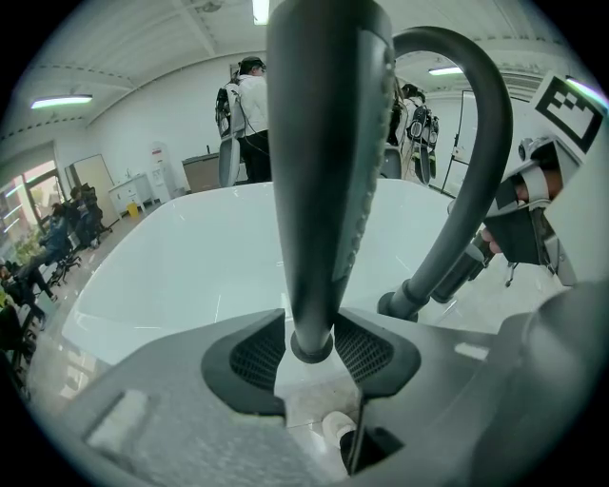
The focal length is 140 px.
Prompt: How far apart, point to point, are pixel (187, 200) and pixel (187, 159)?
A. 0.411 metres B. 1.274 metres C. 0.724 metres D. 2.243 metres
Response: D.

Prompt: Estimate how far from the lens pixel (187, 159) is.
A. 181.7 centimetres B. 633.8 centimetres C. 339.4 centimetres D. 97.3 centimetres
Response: A.

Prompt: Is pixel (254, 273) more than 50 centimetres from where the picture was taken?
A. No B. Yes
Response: B.

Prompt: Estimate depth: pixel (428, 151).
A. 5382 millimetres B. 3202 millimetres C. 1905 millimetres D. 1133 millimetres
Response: D.

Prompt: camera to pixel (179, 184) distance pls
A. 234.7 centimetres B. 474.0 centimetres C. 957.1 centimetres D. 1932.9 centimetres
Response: A.

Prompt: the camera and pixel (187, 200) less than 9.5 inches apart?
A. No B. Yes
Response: A.

